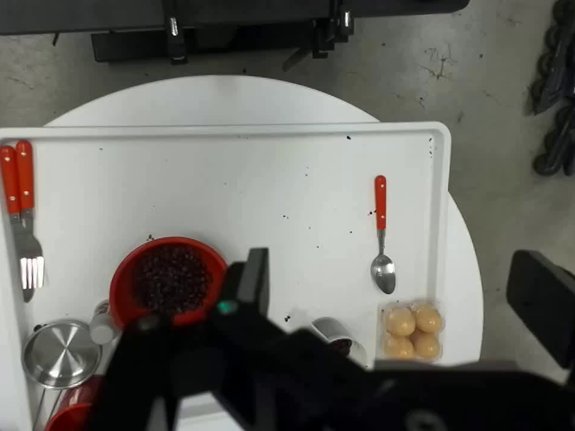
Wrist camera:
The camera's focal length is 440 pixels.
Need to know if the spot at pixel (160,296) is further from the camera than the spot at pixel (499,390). yes
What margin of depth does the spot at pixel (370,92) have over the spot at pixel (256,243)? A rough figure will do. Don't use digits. seventy-four centimetres
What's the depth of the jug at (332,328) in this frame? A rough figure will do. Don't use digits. seventy centimetres
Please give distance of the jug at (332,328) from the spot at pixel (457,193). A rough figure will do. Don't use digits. one hundred four centimetres
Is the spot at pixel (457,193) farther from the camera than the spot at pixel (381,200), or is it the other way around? the spot at pixel (457,193)
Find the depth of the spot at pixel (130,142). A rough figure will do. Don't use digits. sixty centimetres
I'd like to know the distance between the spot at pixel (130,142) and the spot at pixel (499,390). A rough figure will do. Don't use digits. fifty-nine centimetres
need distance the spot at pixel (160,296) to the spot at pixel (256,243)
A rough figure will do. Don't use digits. sixteen centimetres
